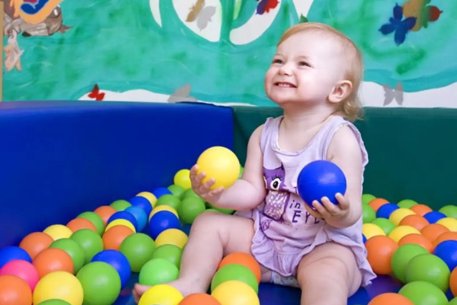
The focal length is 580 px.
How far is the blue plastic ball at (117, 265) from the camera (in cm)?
119.0
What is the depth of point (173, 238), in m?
1.321
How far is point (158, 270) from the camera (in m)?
1.125
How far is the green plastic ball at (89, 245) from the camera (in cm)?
128.2
